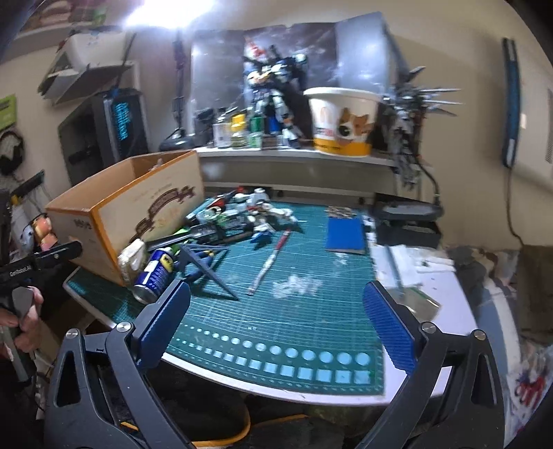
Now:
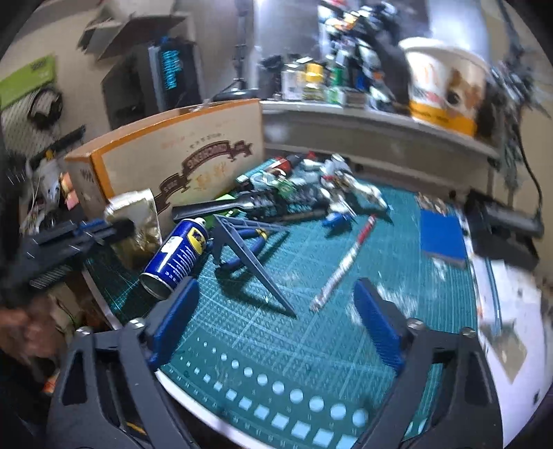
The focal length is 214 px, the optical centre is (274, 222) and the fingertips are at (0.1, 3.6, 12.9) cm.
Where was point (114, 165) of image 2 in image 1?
[106, 218]
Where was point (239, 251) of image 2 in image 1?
[198, 265]
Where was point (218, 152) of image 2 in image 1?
[171, 198]
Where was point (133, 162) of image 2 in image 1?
[117, 213]
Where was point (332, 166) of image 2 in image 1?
[255, 198]
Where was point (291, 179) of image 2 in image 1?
[225, 211]
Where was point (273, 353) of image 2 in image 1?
[228, 322]
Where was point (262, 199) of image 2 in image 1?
[206, 229]
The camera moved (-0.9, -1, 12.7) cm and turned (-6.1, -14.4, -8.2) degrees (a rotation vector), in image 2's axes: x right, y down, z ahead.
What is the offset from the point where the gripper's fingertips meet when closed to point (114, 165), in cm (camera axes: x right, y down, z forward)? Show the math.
Same point in image 1: (106, 218)
Lens distortion: too large to triangulate
Depth ≈ 17.4 cm
Right of the camera ≈ -17.0 cm
Down from the camera ≈ -6.0 cm
Offset = (right, down, depth) - fingertips = (-17.0, -6.0, 17.4) - (0.1, 3.6, 12.9) = (-17.1, -9.6, 4.5) cm
Between the fingers? no
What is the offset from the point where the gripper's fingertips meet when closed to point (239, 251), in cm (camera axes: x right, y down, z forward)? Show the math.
Same point in image 1: (198, 265)
Lens distortion: small
With the camera's turn undone = (198, 265) rotated by (6.1, 14.4, 8.2) degrees = (252, 233)
Shift in y = 233 - 251 = -18 px
Pixels from centre = 233 - 222 = 11 px
Depth = (focal length * move down - pixels from centre * move ahead) / shift = (214 * (-1) - 11 * 12.7) / (-18) = (-214 - 139.7) / (-18) = -353.7 / (-18) = 19.6 cm
Right of the camera = (x - centre x) * depth / focal length = (239 - 274) * 19.6 / 214 = -3.2 cm
Down from the camera = (y - centre y) * depth / focal length = (251 - 222) * 19.6 / 214 = 2.7 cm
Offset = (right, down, depth) - fingertips = (-3.2, 2.7, 19.6) - (0.1, 3.6, 12.9) = (-3.3, -0.9, 6.7) cm
Between the fingers? no
